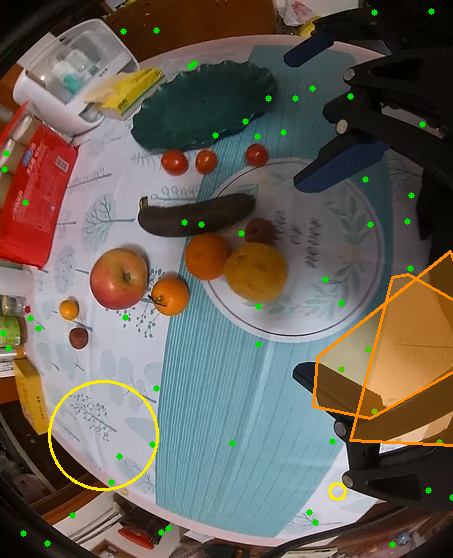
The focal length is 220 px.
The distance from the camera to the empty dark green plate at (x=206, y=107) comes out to 25.3cm.
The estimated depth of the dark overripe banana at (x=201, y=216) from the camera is 20.6cm.
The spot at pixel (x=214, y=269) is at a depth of 19.5cm.
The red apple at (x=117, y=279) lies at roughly 19.6cm from the camera.
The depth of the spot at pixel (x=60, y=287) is 29.1cm.
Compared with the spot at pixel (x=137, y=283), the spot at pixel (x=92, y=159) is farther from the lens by 10.1cm.
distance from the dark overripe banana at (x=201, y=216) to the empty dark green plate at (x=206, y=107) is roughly 21.2cm
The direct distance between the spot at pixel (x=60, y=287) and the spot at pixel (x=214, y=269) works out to 31.3cm.
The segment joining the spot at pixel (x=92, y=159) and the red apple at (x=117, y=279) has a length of 32.6cm.
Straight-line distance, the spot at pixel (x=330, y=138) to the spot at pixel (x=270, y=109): 9.9cm.
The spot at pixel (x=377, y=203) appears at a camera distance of 19.4cm.
